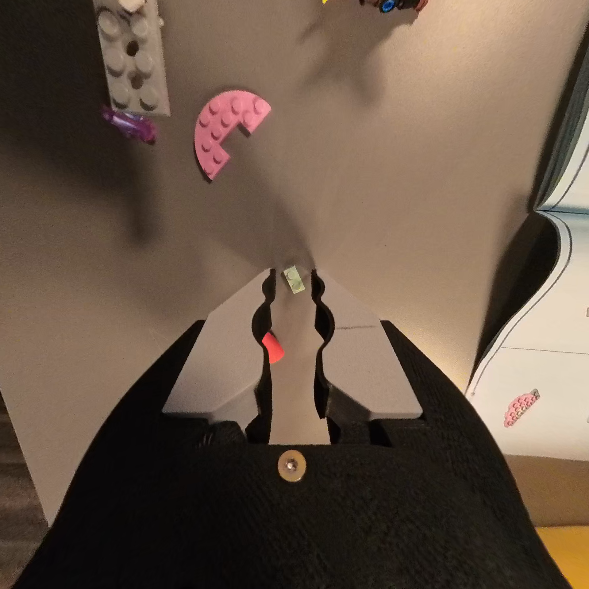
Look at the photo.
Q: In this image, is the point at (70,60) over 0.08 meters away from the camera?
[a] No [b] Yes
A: b
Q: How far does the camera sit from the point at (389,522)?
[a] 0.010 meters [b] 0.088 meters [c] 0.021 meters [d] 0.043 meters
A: d
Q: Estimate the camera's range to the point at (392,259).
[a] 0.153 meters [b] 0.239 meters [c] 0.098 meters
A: a
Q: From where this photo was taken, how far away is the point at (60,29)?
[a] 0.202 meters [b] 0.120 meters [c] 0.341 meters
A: b
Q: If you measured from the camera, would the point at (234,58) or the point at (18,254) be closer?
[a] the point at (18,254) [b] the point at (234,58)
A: b
